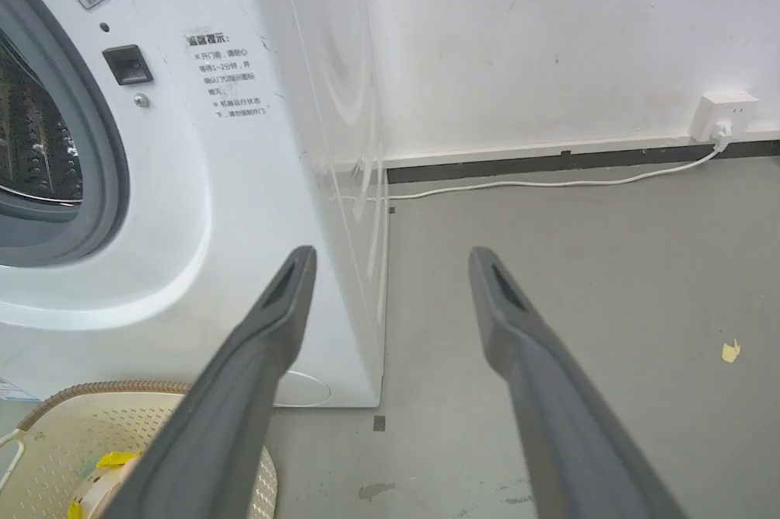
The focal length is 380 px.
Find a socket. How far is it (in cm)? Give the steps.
Position in the image: (725, 106)
Opposite edges: (694, 116), (753, 116)
Size in pixels = 753 - 694 = 59 px
Physical size: about 12.1 cm
Distance from the camera = focal length * physical size / size in pixels = 380 * 12.1 / 59 = 77.9 cm
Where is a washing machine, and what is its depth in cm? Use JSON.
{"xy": [134, 127], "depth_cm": 26.6}
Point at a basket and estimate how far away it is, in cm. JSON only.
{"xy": [99, 419], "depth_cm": 46.5}
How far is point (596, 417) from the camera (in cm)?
6.6
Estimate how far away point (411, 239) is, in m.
0.755
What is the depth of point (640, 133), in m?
0.782
